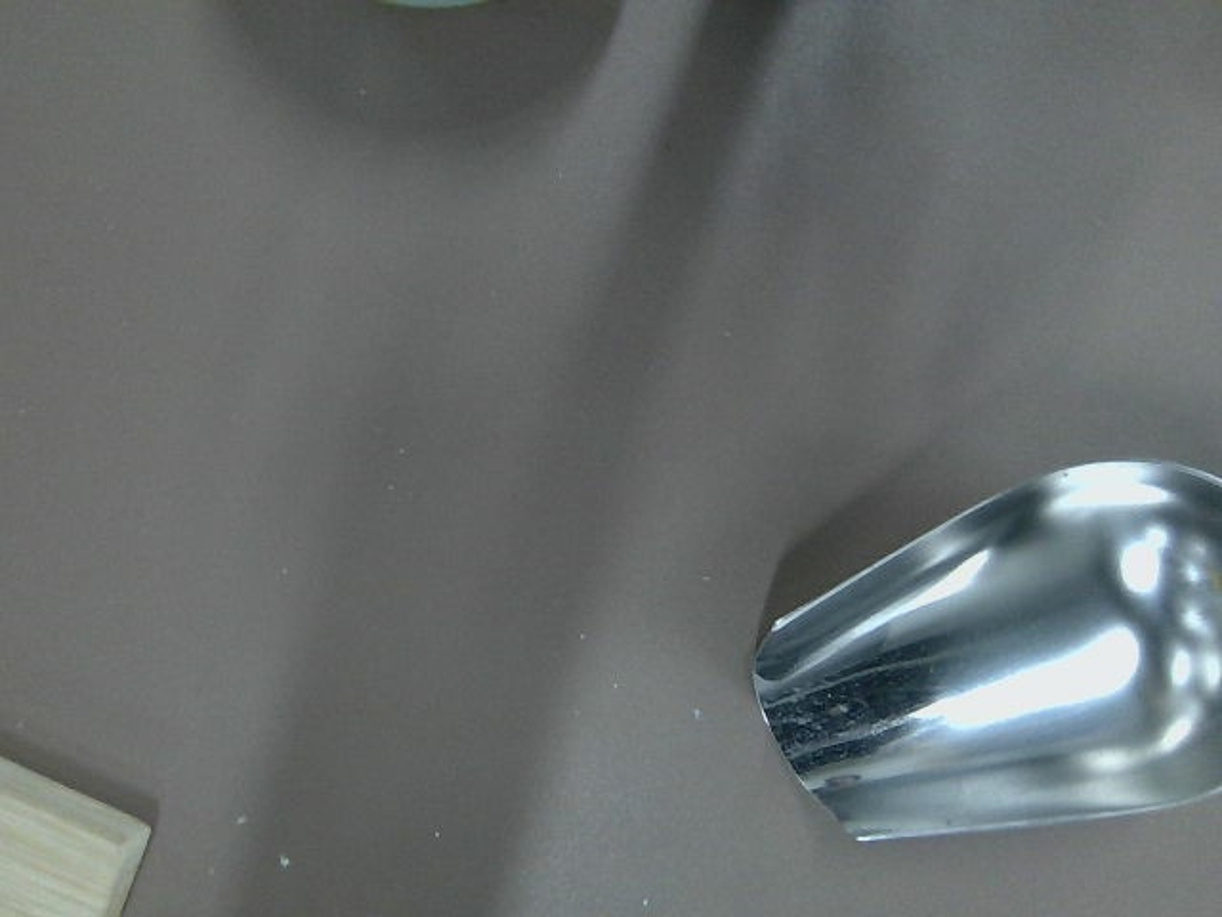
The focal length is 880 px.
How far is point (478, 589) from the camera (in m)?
0.282
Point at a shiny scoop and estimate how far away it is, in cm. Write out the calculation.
Pixel: (1016, 669)
Edges: (980, 506), (1012, 825)
Size in pixels = √((1012 − 980)² + (825 − 506)²) = 321 px
Real size ≈ 9.5 cm
Depth = focal length × real size ÷ size in pixels = 880 × 9.5 ÷ 321 = 26.0 cm
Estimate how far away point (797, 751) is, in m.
0.273
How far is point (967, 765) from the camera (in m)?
0.262
